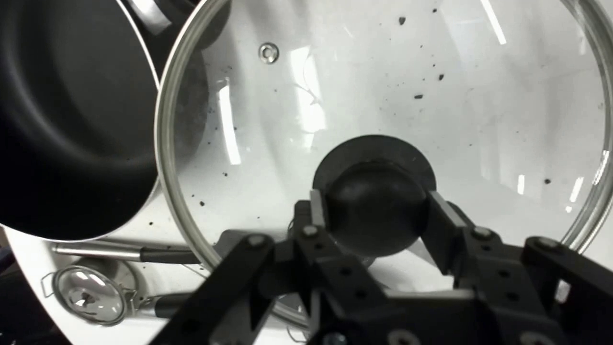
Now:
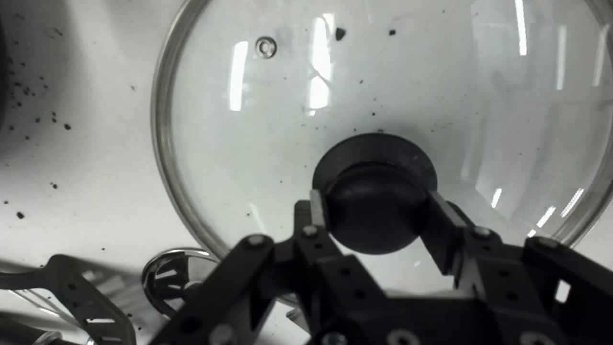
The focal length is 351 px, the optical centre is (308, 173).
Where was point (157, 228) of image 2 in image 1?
[296, 193]
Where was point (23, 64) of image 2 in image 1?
[208, 96]
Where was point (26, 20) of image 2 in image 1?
[211, 67]
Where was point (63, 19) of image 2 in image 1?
[233, 61]
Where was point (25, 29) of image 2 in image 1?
[210, 73]
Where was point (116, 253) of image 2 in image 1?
[269, 220]
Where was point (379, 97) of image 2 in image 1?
[437, 56]
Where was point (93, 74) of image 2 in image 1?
[250, 91]
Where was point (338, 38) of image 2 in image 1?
[402, 25]
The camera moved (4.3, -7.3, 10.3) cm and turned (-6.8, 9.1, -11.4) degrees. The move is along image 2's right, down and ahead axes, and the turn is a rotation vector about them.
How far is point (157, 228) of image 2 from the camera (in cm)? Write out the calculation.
In image 1: (296, 193)
Lens distortion: small
With the camera's turn undone = (296, 193) rotated by (6.8, -9.1, 11.4) degrees = (240, 143)
Shift in y = 143 - 228 = -85 px
Pixels from centre = 143 - 173 = -30 px
Depth = (focal length * move down - pixels from centre * move ahead) / shift = (351 * (-7.3) - (-30) * 10.3) / (-85) = (-2562.3 - (-309)) / (-85) = -2253.3 / (-85) = 26.5 cm
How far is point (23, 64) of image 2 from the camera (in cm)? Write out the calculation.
In image 1: (208, 96)
Lens distortion: small
With the camera's turn undone = (208, 96) rotated by (6.8, -9.1, 11.4) degrees = (163, 19)
Shift in x = 163 - 23 = 140 px
Pixels from centre = 163 - 308 = -145 px
Depth = (focal length * move right - pixels from centre * move ahead) / shift = (351 * 4.3 - (-145) * 10.3) / 140 = (1509.3 - (-1493.5)) / 140 = 3002.8 / 140 = 21.4 cm
